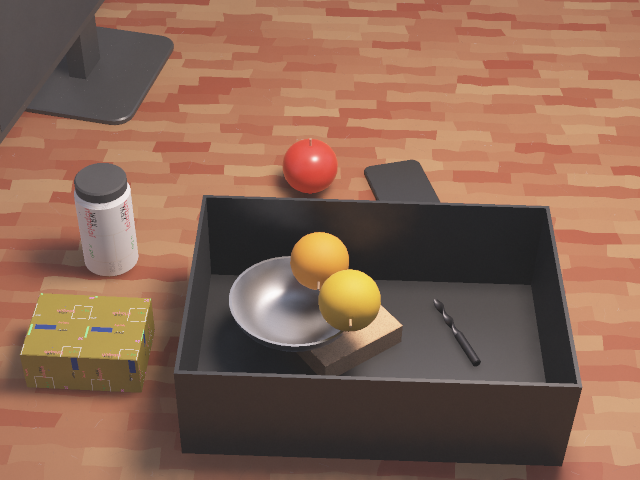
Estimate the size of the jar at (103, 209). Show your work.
Actual size ≈ 13.3 cm
Opposite edges: (98, 163), (112, 275)
Size in pixels = √((112 - 98)² + (275 - 163)²) = 113 px
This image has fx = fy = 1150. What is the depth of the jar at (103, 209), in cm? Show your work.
Distance from the camera = focal length × actual size / size in pixels = 1150 × 13.3 / 113 = 135.4 cm
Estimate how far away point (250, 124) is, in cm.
156.3
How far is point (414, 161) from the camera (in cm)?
149.6
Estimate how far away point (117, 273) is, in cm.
133.0
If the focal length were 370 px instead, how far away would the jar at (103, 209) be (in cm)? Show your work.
Distance from the camera = focal length × actual size / size in pixels = 370 × 13.3 / 113 = 43.5 cm
